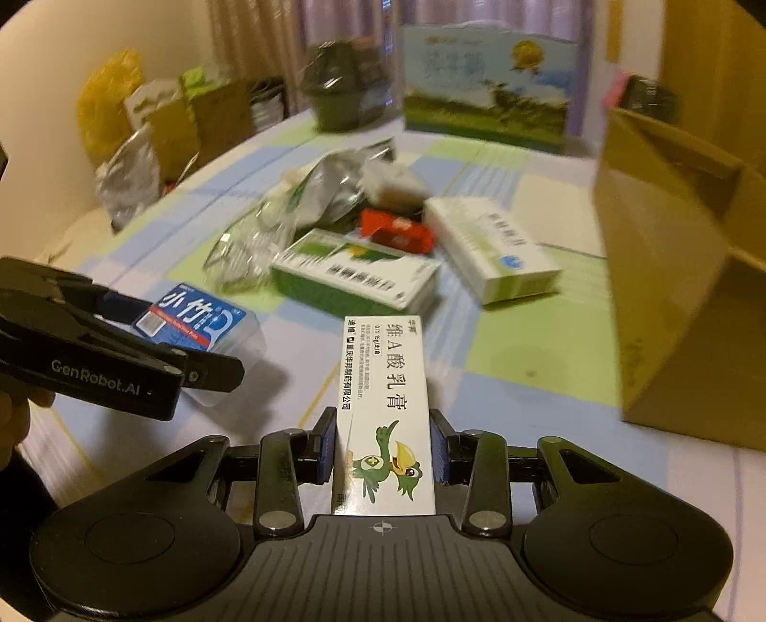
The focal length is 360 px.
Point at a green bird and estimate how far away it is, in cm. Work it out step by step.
Position in the image: (375, 468)
Endpoints: (362, 479), (414, 454)
Apparent size = sqrt((414 - 362)**2 + (479 - 454)**2) = 58 px
Real size ~ 1.9 cm
Distance = focal length * real size / apparent size = 360 * 1.9 / 58 = 11.8 cm
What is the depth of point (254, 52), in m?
1.349
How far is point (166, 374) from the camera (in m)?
0.103
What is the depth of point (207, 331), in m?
0.175
